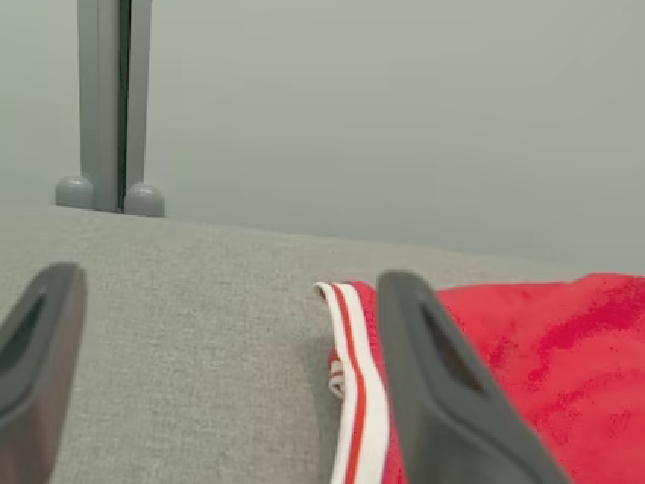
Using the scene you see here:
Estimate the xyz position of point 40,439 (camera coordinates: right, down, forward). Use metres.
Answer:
(-0.032, 0.022, 0.081)

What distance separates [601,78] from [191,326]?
0.488m

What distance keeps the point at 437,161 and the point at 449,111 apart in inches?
1.94

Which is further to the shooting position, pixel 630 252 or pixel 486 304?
pixel 630 252

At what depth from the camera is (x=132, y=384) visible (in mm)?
298

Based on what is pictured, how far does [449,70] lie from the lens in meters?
0.673

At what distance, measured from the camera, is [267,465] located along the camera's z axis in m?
0.273

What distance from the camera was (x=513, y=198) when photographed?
73.1 centimetres

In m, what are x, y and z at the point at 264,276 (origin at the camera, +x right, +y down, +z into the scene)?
(-0.031, 0.018, 0.395)

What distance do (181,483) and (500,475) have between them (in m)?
0.200

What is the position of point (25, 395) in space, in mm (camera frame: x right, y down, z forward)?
(-33, 17, 79)

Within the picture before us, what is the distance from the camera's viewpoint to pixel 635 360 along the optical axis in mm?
267

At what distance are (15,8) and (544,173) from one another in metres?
0.506

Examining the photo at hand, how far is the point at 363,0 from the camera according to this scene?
0.643 metres

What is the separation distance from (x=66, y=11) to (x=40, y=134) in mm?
122

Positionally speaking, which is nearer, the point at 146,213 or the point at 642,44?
the point at 642,44

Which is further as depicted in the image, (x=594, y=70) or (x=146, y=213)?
(x=146, y=213)

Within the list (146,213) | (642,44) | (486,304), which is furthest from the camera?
(146,213)

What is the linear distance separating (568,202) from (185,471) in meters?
0.562

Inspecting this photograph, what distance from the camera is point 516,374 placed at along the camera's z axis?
0.251 m

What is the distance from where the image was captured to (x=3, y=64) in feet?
2.166

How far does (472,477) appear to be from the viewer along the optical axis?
0.081 meters

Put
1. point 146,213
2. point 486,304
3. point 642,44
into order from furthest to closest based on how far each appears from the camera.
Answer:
point 146,213 > point 642,44 > point 486,304
